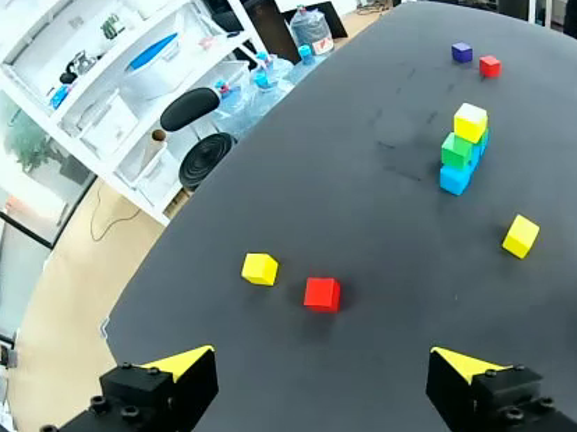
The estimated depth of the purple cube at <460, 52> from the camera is 426 millimeters.
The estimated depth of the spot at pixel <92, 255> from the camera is 2016 millimeters.
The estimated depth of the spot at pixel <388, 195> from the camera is 359 millimeters.
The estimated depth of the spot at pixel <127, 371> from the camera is 72 millimeters.
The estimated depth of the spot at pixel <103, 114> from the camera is 1153 millimeters.
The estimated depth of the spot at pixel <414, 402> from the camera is 225 millimeters.
